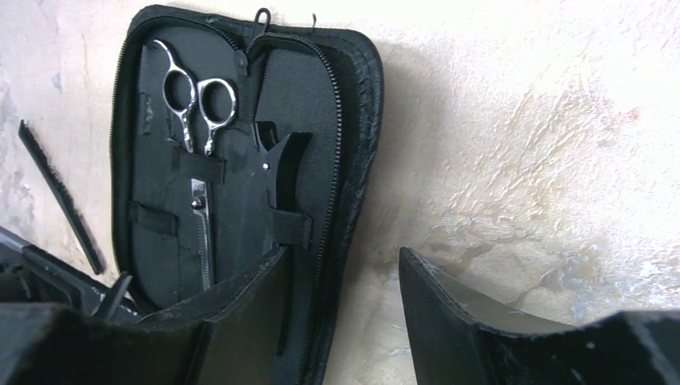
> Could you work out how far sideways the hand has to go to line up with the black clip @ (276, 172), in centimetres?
3.1cm to the left.
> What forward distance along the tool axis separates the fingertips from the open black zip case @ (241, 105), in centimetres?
Approx. 8.5cm.
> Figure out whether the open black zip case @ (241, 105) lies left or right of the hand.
Left.
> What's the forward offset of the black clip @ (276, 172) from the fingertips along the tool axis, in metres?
Approx. 0.037m.
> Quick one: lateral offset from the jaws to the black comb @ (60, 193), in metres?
0.270m to the left.
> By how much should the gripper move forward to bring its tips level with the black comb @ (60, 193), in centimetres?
Approx. 14.5cm.
